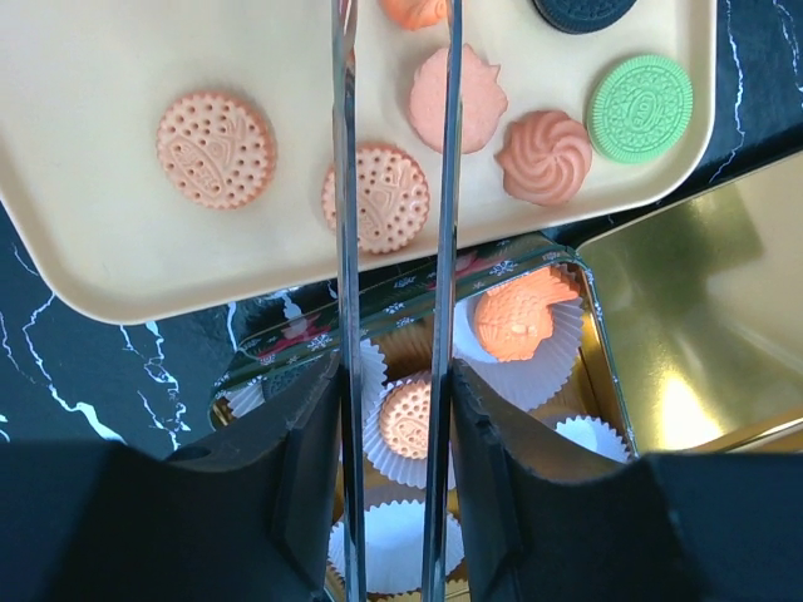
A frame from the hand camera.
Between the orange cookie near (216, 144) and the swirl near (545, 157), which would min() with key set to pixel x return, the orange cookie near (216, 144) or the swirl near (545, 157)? the orange cookie
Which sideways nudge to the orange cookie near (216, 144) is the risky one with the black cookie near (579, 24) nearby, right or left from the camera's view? right
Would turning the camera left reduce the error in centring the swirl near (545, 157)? no
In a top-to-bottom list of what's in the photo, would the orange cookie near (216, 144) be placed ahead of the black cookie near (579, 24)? no
